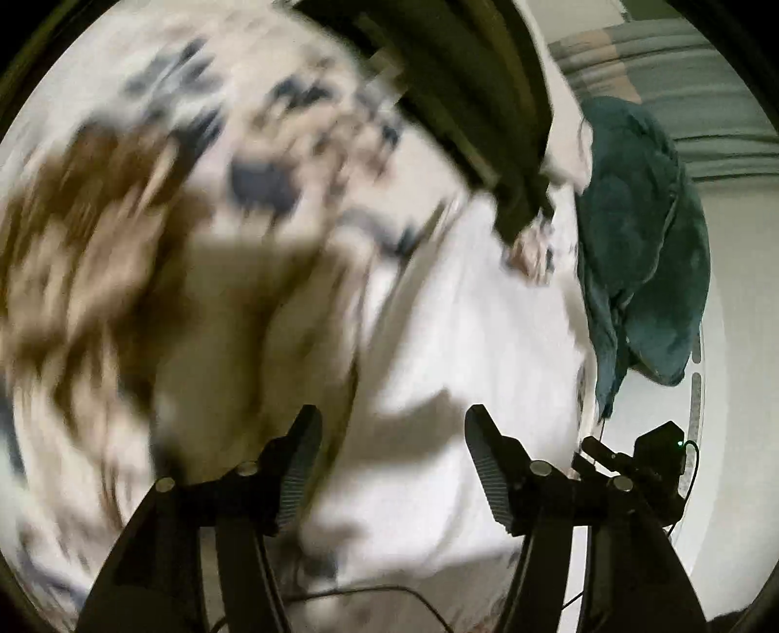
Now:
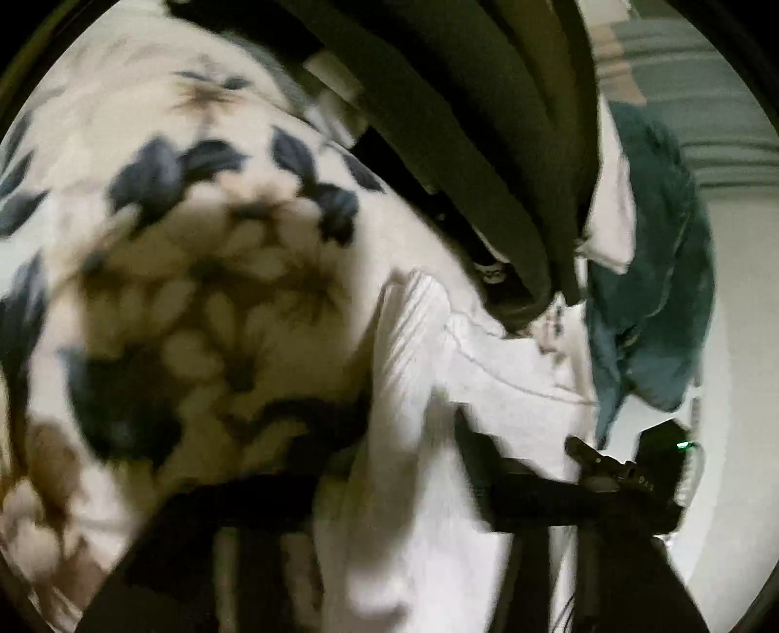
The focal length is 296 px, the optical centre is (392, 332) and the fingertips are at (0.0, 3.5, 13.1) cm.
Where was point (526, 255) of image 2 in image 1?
[504, 169]
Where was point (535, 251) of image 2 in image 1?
[510, 166]
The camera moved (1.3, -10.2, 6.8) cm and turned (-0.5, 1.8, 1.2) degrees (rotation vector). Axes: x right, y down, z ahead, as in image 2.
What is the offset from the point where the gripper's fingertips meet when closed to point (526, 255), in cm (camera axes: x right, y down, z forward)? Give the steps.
Match in image 1: (504, 169)
Lens distortion: too large to triangulate
Depth by eye ~ 16.1 cm
Right of the camera ~ 8.1 cm
Down from the camera ~ -4.6 cm
From the fingertips = (right, down, depth) - fingertips = (8.1, -4.6, 16.1) - (0.0, 3.5, 13.1) = (8.1, -8.1, 3.0) cm
Would the fingertips close on that exact spot? no
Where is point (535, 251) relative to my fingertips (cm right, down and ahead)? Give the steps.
Match in image 1: (510, 166)
Lens distortion: too large to triangulate
Depth by eye ~ 15.8 cm
Right of the camera ~ 8.5 cm
Down from the camera ~ -4.8 cm
From the fingertips = (right, down, depth) - fingertips = (8.5, -4.8, 15.8) - (0.0, 3.5, 13.1) = (8.5, -8.3, 2.7) cm
Would the fingertips close on that exact spot? no
